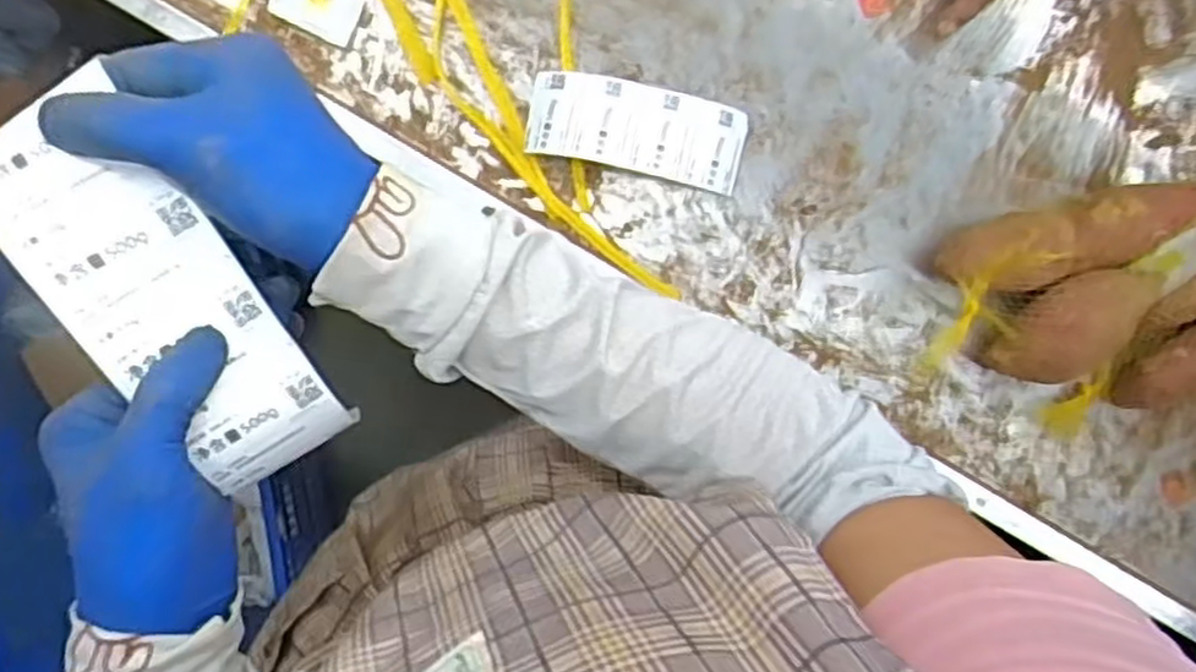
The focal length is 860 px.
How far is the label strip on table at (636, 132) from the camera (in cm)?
59.3
